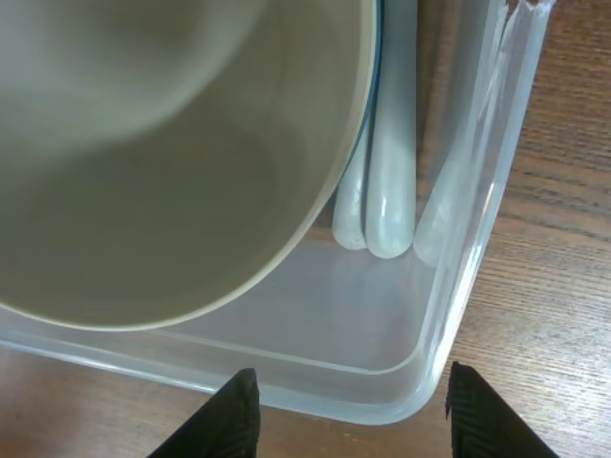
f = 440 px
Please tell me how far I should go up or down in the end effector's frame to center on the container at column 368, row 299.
Shift 2.0 in down.
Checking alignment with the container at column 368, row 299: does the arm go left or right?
Right.
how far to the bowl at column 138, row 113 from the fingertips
The bowl at column 138, row 113 is 5.8 in away.
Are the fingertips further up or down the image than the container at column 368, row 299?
In the image, the fingertips appear further down.
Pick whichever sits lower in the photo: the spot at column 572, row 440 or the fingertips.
The spot at column 572, row 440 is lower in the photo.
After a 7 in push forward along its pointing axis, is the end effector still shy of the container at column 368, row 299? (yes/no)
No
